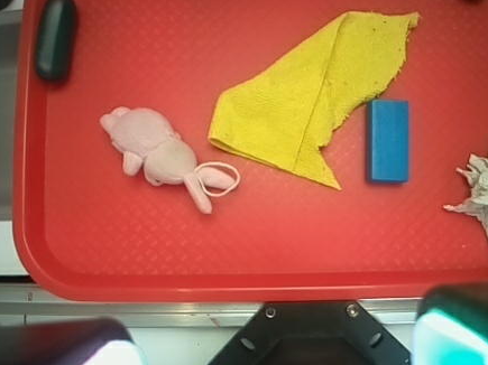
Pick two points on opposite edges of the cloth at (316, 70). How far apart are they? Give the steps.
Actual size: about 13.1 cm
Edges: (268, 165), (346, 12)
Size in pixels = sqrt((346 - 268)^2 + (165 - 12)^2) = 172 px
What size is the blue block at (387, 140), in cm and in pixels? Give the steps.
Actual size: about 6.2 cm
Edges: (387, 100), (387, 183)
Size in pixels = 183 - 100 = 83 px
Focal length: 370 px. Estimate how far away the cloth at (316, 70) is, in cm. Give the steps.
Depth = focal length * actual size / size in pixels = 370 * 13.1 / 172 = 28.2 cm
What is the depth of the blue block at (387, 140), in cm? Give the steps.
Depth = focal length * actual size / size in pixels = 370 * 6.2 / 83 = 27.6 cm
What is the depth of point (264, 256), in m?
0.28
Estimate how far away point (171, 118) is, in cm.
28.5
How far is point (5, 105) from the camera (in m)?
0.29
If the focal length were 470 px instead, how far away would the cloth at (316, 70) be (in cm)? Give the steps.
Depth = focal length * actual size / size in pixels = 470 * 13.1 / 172 = 35.8 cm
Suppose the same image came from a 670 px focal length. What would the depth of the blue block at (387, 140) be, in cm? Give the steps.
Depth = focal length * actual size / size in pixels = 670 * 6.2 / 83 = 50.0 cm
